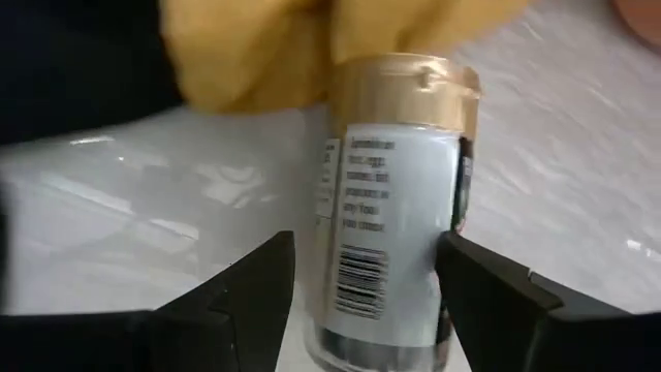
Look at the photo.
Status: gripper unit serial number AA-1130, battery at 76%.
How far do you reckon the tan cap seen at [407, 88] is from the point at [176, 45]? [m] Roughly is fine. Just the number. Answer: 0.08
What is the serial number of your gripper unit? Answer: My gripper unit's serial number is AA-1130.
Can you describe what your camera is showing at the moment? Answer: A clear container with a tan cap and a white printed label, including a barcode, sits between my two black gripper fingers. Behind it is some yellow-orange material, with a dark area at the upper left. The surface underneath is pale and shiny, with light reflecting off it.
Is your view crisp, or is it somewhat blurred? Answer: Somewhat blurred
